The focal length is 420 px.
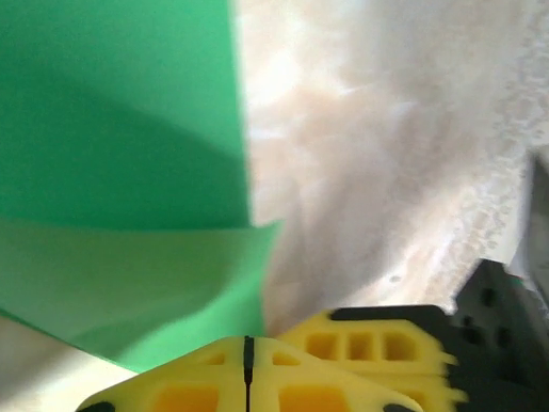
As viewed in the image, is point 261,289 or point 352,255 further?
point 352,255

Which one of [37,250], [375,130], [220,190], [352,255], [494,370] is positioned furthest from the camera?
[352,255]

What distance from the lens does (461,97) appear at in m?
0.209

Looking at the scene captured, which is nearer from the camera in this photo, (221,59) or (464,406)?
(221,59)

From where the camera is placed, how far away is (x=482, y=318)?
147 mm

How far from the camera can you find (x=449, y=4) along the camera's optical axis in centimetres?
16.3

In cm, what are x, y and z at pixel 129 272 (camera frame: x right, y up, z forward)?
(-3.2, -1.5, 9.0)

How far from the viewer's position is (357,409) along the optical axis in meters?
0.064

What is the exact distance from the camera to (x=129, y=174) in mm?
82

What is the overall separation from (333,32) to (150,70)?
58mm

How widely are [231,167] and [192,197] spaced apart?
0.044 ft

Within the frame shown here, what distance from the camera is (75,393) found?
9.1 cm

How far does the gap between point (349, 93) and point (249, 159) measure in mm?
45

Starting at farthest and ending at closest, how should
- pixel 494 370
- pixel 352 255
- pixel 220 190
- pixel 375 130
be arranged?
pixel 352 255 → pixel 375 130 → pixel 494 370 → pixel 220 190

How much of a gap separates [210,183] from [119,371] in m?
0.051

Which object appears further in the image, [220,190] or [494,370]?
[494,370]

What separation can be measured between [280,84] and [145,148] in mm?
41

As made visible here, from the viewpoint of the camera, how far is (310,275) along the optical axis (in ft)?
0.515

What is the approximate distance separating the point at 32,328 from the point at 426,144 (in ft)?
0.573

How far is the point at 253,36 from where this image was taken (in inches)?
3.70

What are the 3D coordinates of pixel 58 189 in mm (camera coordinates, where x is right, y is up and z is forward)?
(-38, 3, 72)

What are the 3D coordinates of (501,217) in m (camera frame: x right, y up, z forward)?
(0.214, -0.011, 0.409)

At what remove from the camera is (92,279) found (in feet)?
0.274
